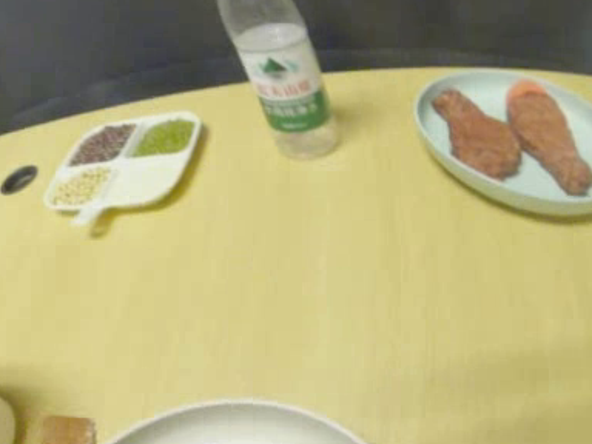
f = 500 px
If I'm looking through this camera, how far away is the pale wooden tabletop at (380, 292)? 34.5 cm.
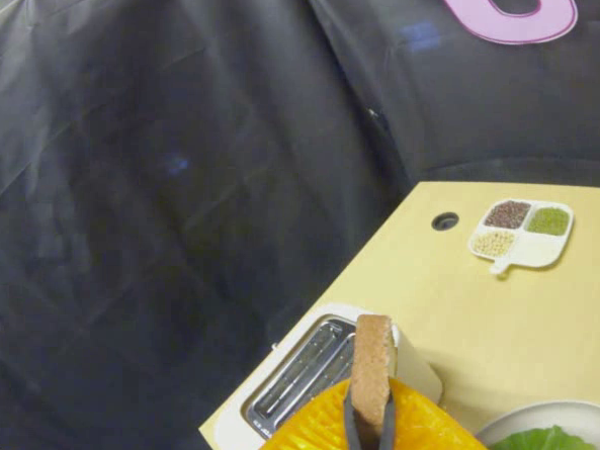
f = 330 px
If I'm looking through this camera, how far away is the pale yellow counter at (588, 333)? 25.3 cm.
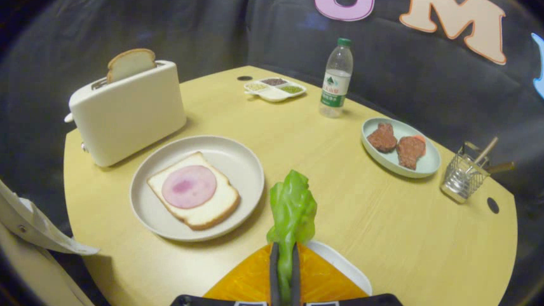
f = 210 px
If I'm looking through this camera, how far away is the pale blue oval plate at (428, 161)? 36.3 cm.
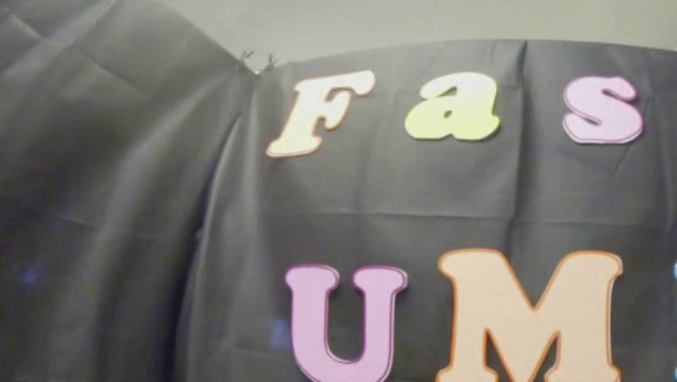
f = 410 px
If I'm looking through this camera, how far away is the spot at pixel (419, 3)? 211.3 cm.
